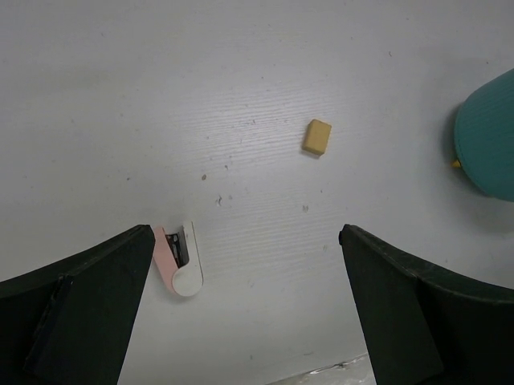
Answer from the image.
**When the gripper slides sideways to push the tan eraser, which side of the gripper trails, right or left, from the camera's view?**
Left

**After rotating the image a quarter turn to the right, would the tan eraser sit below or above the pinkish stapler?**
Below

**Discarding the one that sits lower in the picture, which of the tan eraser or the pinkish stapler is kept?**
The tan eraser

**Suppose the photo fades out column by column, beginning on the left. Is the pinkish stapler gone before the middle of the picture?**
Yes

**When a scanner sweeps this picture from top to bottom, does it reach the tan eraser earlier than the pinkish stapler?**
Yes

